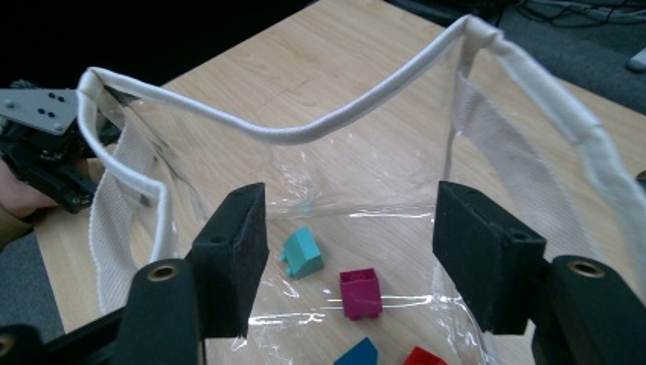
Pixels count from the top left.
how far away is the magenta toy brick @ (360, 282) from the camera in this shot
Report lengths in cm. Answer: 27.3
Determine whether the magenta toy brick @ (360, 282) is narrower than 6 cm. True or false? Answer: true
